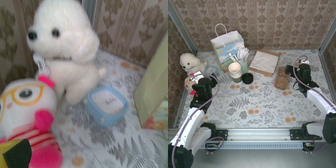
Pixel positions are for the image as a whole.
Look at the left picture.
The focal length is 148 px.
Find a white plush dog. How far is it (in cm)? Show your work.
Location: (62, 49)
Edge pixels: (44, 59), (96, 34)
Size in the image = sqrt((96 - 44)**2 + (59 - 34)**2) = 58 px
Actual size ~ 11.4 cm
Distance from the camera = focal length * actual size / size in the image = 148 * 11.4 / 58 = 29.1 cm
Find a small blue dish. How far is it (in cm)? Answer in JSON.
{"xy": [106, 105], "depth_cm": 34.9}
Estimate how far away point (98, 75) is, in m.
0.382
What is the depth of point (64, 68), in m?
0.308
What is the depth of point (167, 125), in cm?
35.7
